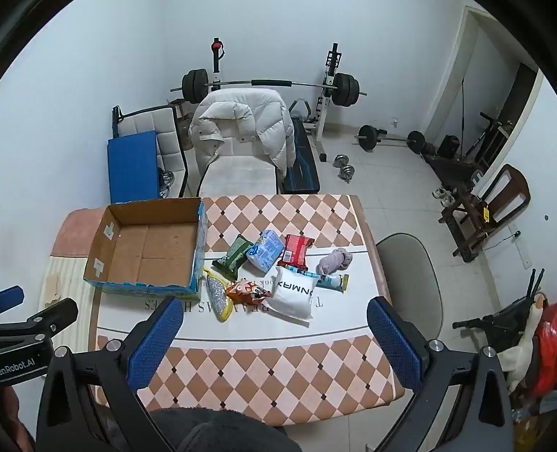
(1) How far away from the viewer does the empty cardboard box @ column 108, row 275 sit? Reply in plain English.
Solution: The picture puts the empty cardboard box @ column 108, row 275 at a depth of 0.515 m.
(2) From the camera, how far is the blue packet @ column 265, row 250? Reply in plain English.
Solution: The camera depth at the blue packet @ column 265, row 250 is 0.561 m.
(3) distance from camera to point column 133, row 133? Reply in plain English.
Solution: Point column 133, row 133 appears at a camera distance of 0.978 m.
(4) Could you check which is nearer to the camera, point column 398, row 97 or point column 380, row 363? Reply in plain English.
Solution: Of point column 398, row 97 and point column 380, row 363, nearest the camera position is point column 380, row 363.
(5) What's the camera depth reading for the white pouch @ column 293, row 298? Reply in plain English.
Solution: The camera sees the white pouch @ column 293, row 298 at a depth of 0.492 m.
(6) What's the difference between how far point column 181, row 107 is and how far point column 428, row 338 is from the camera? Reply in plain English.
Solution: Measured from the camera, point column 181, row 107 sits behind point column 428, row 338 by 1.289 m.
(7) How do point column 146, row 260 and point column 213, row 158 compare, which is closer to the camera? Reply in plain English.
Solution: Looking at point column 146, row 260 and point column 213, row 158, the camera sits closer to point column 146, row 260.
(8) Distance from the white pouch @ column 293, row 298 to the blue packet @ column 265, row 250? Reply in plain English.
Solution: The blue packet @ column 265, row 250 and the white pouch @ column 293, row 298 are 0.143 m apart.
